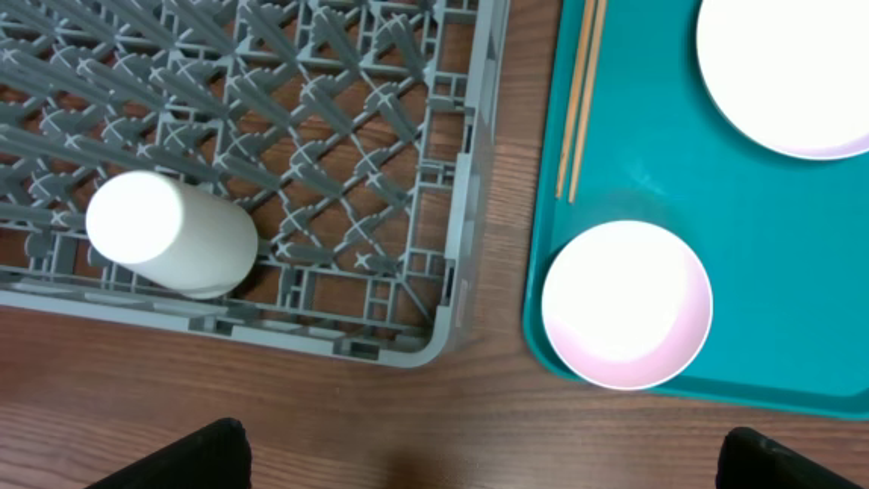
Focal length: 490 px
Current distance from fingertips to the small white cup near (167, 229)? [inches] 10.5
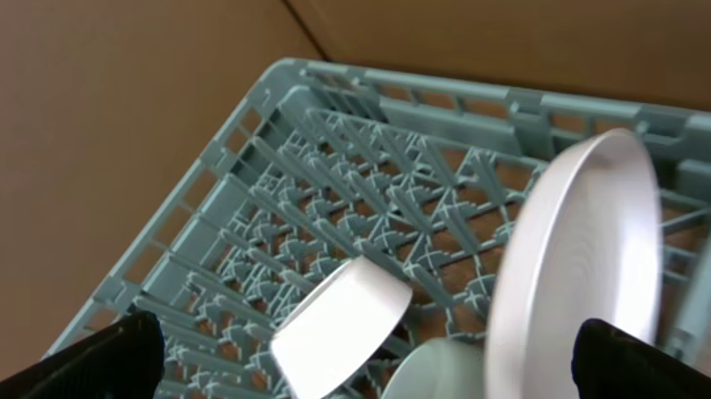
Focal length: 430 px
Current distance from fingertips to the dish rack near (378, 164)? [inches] 15.6
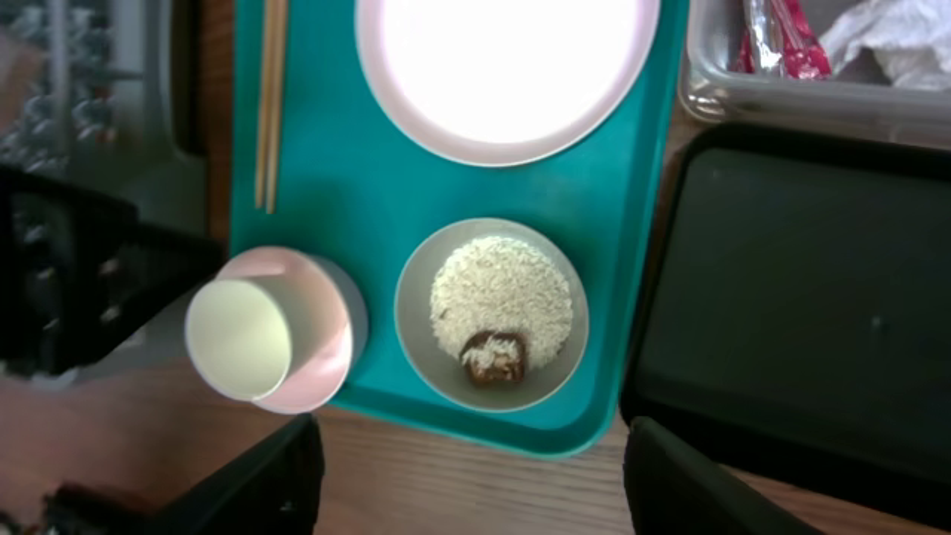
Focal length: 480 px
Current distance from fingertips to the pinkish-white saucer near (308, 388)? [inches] 11.4
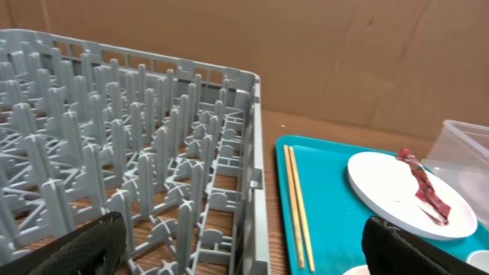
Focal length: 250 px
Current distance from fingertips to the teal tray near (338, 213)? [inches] 11.5
